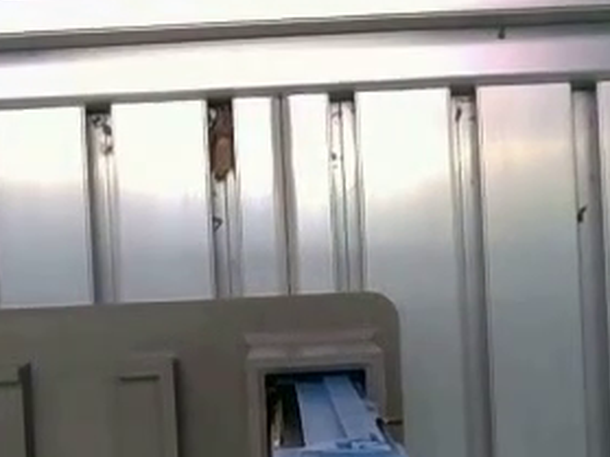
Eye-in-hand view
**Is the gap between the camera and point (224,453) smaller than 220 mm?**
No

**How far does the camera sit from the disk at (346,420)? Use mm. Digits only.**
184

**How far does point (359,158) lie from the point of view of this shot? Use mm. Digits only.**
287

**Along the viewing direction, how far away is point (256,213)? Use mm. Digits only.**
285

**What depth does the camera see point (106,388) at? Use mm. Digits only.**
273

